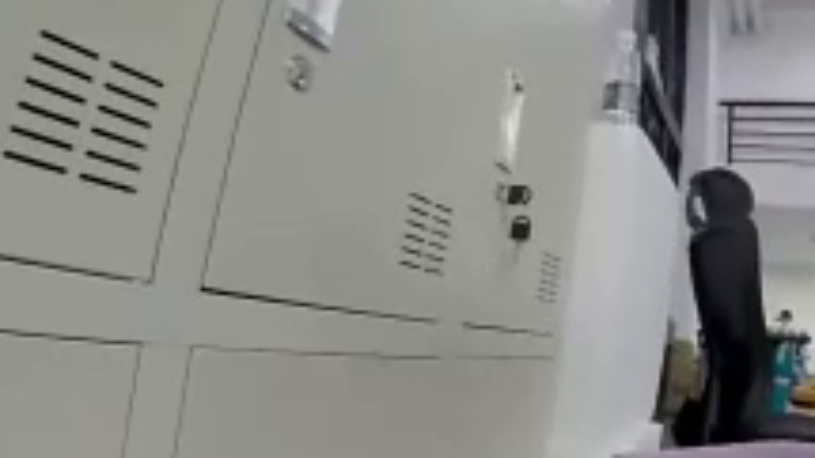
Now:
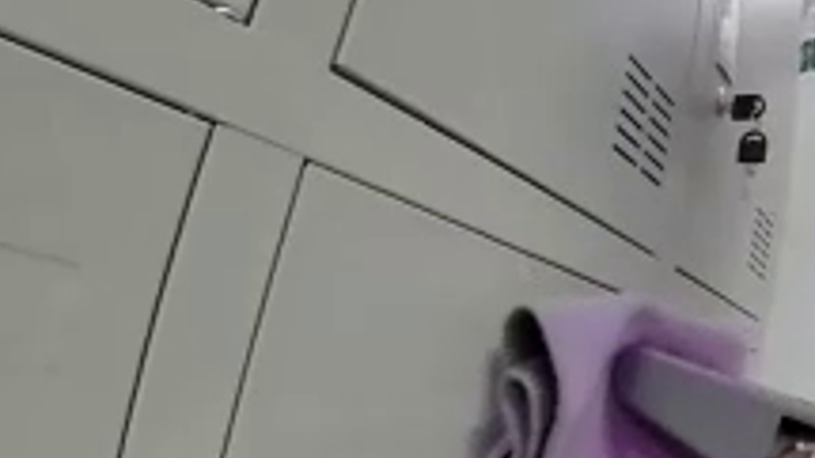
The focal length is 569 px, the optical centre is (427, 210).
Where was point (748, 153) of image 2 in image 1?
[517, 231]
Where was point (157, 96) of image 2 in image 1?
[110, 339]
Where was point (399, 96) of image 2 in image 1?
[244, 290]
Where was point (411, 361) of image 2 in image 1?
[267, 437]
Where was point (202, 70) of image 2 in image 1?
[131, 317]
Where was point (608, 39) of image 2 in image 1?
[394, 186]
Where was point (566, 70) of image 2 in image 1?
[359, 225]
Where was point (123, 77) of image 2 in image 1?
[92, 336]
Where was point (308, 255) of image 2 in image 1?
[201, 396]
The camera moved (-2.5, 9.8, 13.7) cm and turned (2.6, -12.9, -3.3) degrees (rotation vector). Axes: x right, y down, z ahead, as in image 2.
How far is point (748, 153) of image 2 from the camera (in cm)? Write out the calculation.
Match in image 1: (517, 231)
Lens distortion: too large to triangulate
Depth ≈ 39.2 cm
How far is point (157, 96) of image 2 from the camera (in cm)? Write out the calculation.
Match in image 1: (110, 339)
Lens distortion: too large to triangulate
Depth ≈ 14.2 cm
